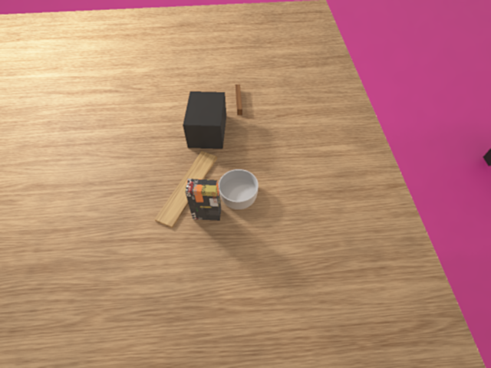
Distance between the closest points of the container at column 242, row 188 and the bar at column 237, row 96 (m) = 0.133 m
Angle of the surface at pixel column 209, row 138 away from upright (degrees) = 0°
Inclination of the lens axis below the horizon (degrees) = 55°
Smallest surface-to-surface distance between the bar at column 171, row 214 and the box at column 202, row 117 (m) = 0.008 m
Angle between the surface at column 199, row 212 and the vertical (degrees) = 0°
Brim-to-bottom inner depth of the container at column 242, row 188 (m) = 0.017 m
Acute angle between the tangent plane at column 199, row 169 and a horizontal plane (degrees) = 0°
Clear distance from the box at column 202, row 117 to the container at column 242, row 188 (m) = 0.060 m
